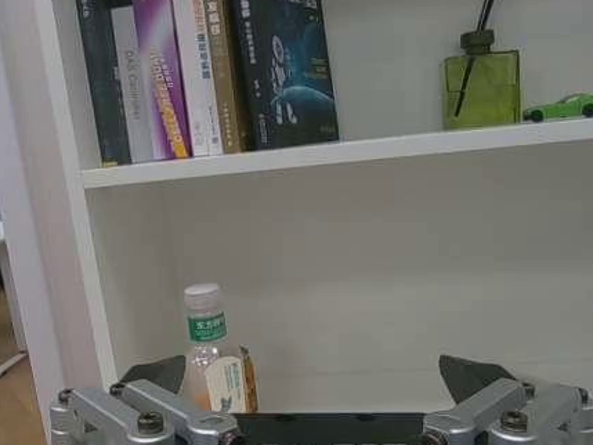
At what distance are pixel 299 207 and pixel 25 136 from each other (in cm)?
41.1

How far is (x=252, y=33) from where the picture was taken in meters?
0.549

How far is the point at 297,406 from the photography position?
0.711 meters

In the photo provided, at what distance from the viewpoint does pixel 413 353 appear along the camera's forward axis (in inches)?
30.72

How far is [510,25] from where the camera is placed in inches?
27.56

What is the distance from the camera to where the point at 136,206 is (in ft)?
2.205

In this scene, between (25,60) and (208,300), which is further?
(25,60)

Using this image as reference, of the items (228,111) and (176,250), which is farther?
(176,250)

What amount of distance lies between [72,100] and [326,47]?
0.331 meters

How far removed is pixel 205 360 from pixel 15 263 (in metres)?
0.320

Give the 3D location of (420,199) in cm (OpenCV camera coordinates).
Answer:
(16.9, -3.0, 74.4)

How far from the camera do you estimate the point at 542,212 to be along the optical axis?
2.405 ft

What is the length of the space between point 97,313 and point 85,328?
0.303 metres

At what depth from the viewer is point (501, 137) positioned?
43.9cm

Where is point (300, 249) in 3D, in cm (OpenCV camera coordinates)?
(0.6, 3.9, 77.0)

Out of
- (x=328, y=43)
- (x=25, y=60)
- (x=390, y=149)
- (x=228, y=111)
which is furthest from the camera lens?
(x=25, y=60)

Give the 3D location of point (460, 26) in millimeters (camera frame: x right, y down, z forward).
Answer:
(209, -249, 704)

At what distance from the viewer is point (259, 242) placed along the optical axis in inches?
30.46

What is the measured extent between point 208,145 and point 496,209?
1.320 feet

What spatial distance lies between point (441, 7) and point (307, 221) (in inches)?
12.83

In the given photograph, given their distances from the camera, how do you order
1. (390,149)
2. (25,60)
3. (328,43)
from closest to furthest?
(390,149) < (328,43) < (25,60)

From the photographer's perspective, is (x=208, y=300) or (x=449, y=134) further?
(x=208, y=300)

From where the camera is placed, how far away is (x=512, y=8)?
697 mm
